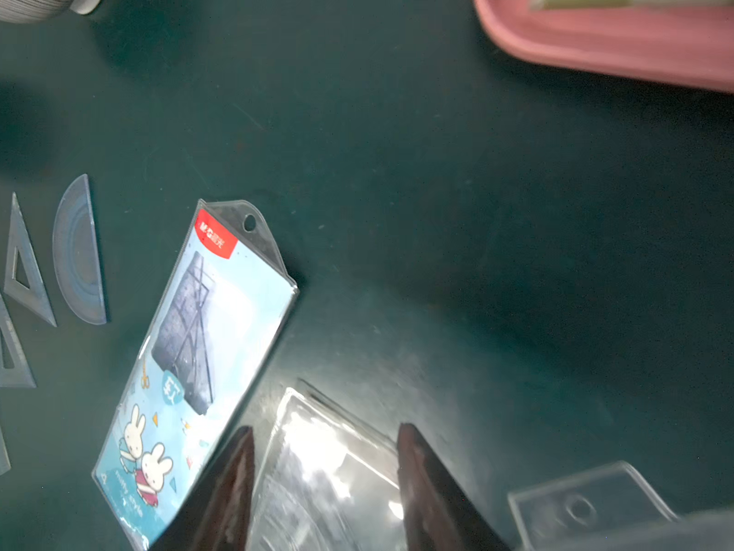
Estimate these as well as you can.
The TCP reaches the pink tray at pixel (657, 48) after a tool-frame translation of 10.7 cm to the right, 10.3 cm up and 5.7 cm forward.
